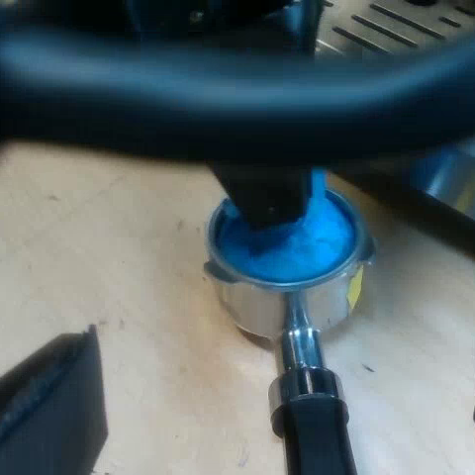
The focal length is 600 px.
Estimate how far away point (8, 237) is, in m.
0.267
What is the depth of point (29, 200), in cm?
28.2
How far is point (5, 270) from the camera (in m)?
0.255
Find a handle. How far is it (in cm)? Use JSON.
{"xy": [313, 421], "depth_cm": 19.6}
